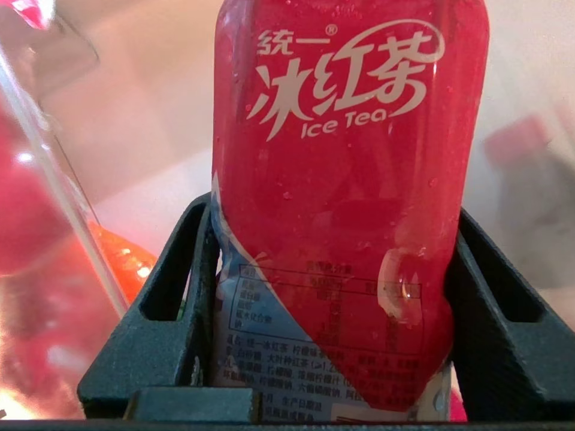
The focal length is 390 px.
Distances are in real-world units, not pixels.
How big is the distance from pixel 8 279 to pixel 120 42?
0.556 feet

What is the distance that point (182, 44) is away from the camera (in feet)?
0.829

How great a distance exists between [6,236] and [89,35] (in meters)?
0.160

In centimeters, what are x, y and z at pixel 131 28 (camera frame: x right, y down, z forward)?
(-10.0, -12.0, 25.1)

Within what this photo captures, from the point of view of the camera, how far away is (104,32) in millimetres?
249

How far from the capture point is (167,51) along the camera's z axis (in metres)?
0.253

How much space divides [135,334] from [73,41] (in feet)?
0.815

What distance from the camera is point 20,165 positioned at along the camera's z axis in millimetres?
145

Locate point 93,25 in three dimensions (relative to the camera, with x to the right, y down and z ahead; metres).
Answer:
(-0.123, -0.121, 0.248)

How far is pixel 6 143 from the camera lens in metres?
0.144

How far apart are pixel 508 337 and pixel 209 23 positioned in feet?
0.832

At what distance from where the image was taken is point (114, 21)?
24.9cm

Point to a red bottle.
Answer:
(350, 150)

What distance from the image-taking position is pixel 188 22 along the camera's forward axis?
253mm

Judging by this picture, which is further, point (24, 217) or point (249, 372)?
point (24, 217)

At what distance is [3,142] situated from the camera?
14.4 cm
